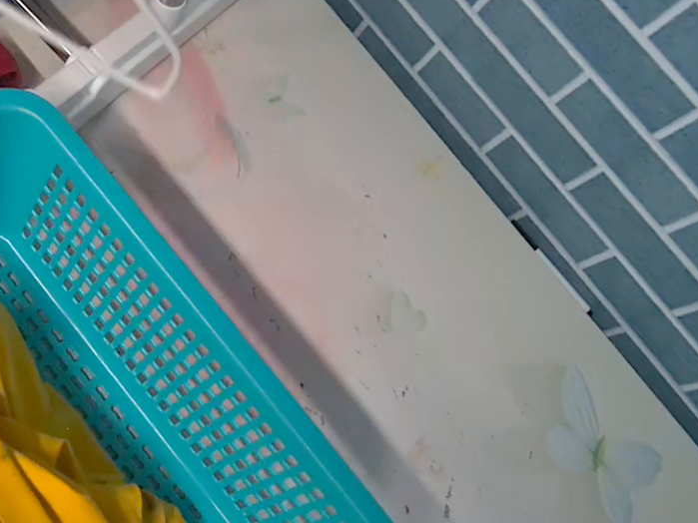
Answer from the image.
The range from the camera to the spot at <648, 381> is 684 mm.
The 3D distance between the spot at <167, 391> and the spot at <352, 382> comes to 159 mm.
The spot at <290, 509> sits 402 mm from the camera.
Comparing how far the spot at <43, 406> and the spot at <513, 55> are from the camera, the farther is the spot at <513, 55>.
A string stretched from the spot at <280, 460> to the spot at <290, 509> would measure 35 mm.
